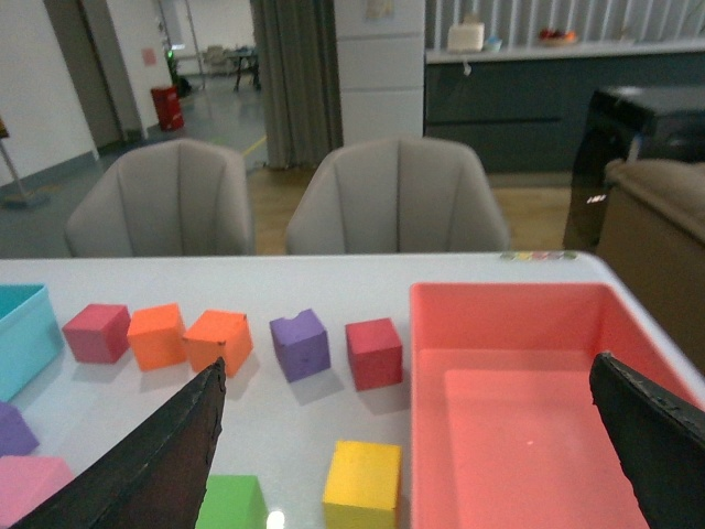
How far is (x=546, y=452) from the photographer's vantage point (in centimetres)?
45.1

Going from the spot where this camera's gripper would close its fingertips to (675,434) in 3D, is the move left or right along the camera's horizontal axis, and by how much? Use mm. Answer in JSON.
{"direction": "right", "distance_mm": 48}

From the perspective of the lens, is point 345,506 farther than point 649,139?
No

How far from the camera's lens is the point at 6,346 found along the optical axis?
21.89 inches

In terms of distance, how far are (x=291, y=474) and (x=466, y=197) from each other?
701mm

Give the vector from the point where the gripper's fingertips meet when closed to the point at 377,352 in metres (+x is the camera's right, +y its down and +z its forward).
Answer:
(0.020, 0.074, 0.417)

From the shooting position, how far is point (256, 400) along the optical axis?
0.542 meters

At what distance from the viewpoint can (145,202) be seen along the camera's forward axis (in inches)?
42.58

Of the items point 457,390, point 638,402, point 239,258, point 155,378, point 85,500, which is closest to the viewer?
point 85,500

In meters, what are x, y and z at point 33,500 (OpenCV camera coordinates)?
(-0.263, 0.190, 0.358)

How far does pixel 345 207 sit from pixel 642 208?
1029 millimetres

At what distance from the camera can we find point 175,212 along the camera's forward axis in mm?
1089

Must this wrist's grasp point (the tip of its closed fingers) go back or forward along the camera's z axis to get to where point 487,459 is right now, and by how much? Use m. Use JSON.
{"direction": "forward", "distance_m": 0.348}

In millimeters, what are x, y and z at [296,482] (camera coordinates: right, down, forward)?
(-57, 215, 442)

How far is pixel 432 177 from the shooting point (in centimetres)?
99.3

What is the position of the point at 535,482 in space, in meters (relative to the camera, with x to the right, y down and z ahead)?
(0.178, 0.207, 0.423)

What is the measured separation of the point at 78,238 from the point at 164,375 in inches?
26.11

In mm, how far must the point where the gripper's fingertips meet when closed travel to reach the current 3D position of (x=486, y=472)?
400

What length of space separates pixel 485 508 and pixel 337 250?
0.696 metres

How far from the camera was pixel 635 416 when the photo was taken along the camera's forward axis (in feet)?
0.277

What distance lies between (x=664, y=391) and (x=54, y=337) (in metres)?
0.746

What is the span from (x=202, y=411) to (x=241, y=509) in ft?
1.036

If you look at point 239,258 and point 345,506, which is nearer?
point 345,506

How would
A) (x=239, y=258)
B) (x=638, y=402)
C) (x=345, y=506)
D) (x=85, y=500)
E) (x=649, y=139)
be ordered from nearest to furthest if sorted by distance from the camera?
1. (x=85, y=500)
2. (x=638, y=402)
3. (x=345, y=506)
4. (x=239, y=258)
5. (x=649, y=139)

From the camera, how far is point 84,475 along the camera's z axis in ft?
0.221

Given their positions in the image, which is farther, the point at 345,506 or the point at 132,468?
the point at 345,506

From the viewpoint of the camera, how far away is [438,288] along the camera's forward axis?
1.820ft
